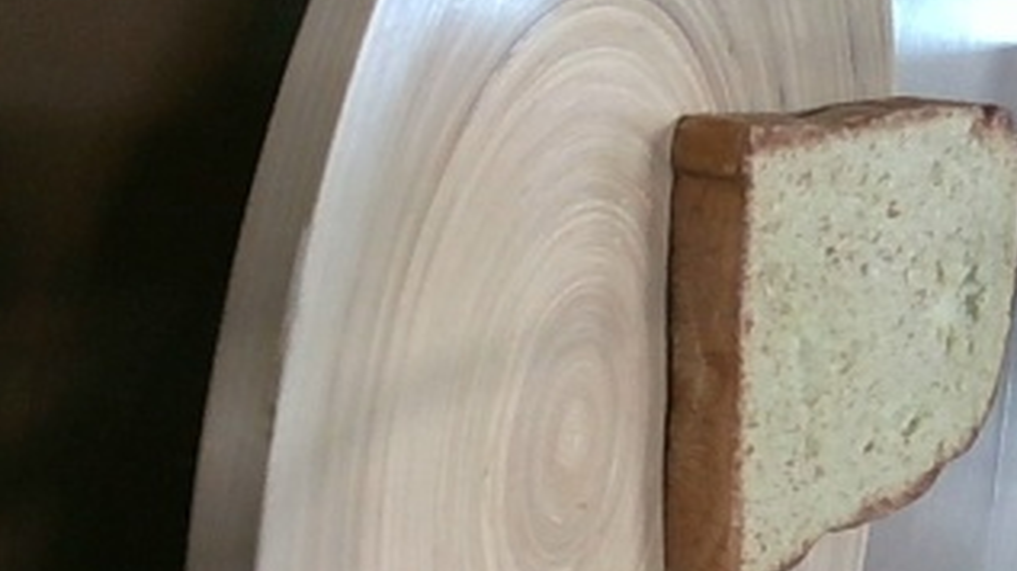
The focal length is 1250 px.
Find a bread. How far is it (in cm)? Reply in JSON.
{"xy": [845, 235], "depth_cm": 29.8}
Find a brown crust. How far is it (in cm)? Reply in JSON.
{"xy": [717, 149], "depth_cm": 27.1}
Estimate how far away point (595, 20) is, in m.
0.23
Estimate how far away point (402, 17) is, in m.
0.13
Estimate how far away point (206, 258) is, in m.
0.17
